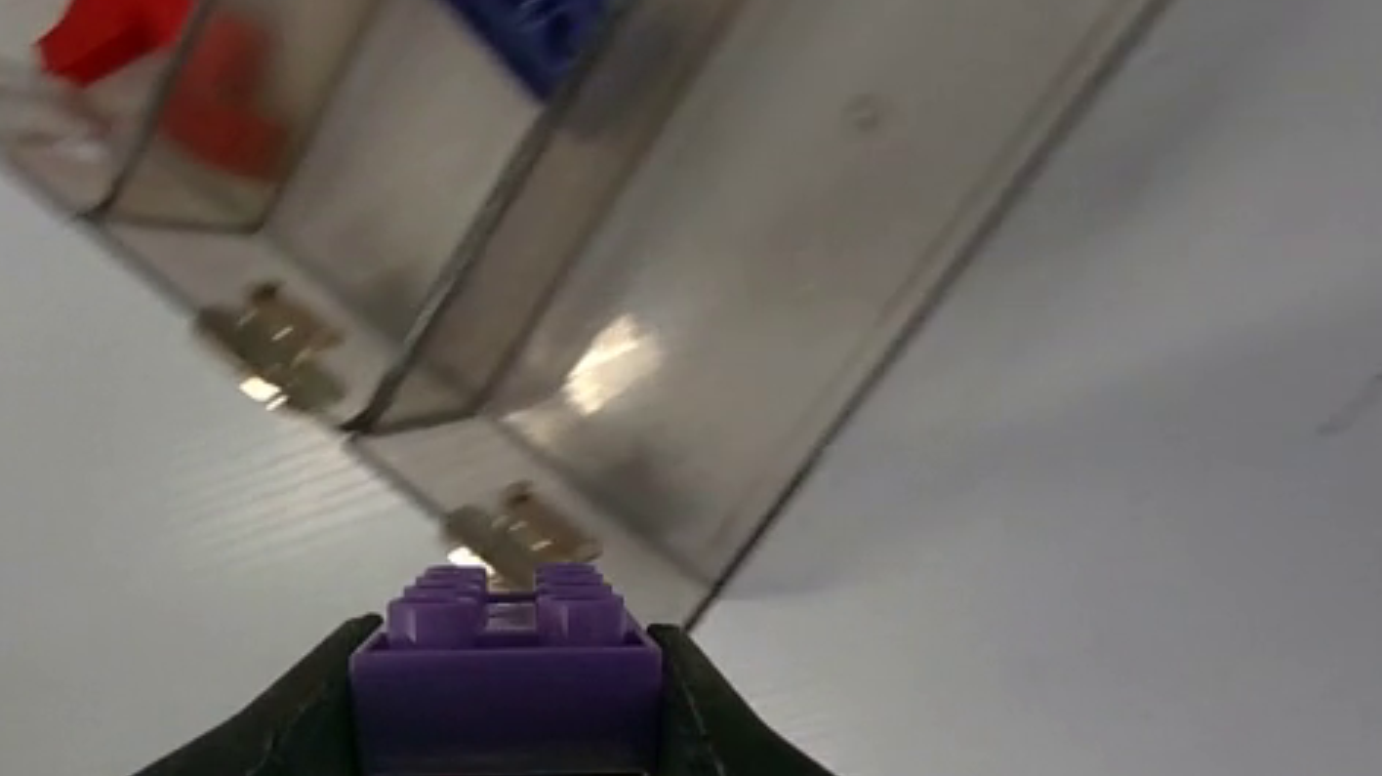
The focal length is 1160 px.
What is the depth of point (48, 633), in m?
0.36
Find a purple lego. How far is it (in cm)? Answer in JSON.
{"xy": [484, 692], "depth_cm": 12.3}
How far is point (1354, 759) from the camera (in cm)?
23.9
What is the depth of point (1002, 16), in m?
0.24
